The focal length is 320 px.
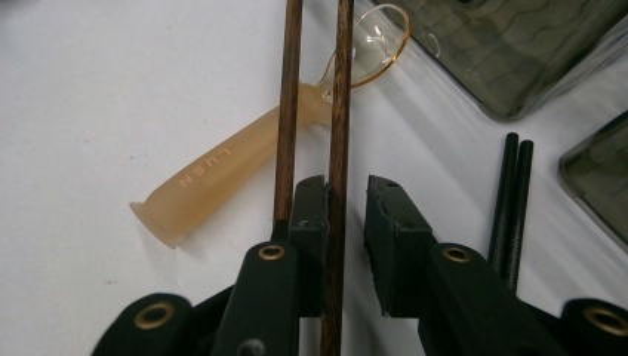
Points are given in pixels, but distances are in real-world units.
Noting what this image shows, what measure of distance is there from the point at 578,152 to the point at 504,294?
0.277ft

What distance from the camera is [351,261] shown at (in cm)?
10.9

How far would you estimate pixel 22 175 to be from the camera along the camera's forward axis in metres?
0.128

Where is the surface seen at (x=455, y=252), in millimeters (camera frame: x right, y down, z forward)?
(29, 15, 66)

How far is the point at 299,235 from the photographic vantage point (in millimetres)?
70

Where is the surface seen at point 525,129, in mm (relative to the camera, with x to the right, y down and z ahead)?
(85, -19, 128)

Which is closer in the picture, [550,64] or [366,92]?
[550,64]

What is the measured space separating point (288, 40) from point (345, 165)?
0.049m

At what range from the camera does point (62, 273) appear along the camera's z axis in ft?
0.363

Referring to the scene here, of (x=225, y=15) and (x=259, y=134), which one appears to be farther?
(x=225, y=15)

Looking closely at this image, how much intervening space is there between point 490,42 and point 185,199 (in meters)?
0.119

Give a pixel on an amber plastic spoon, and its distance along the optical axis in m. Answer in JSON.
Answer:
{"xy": [215, 178], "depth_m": 0.110}

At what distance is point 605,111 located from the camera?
13.1cm

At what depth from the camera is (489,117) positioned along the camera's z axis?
13.1 centimetres

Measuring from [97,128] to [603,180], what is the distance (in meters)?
0.190

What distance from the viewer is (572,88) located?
5.34 inches

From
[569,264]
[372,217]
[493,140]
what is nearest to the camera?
[372,217]

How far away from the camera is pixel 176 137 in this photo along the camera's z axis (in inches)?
5.21
